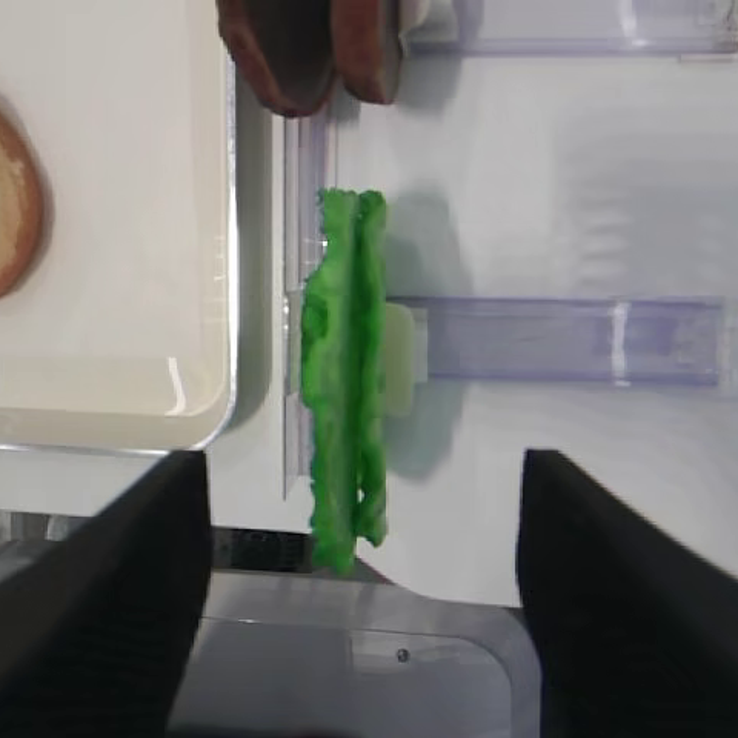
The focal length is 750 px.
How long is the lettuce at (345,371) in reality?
Around 10.8 centimetres
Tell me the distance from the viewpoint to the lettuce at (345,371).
Around 19.6 centimetres
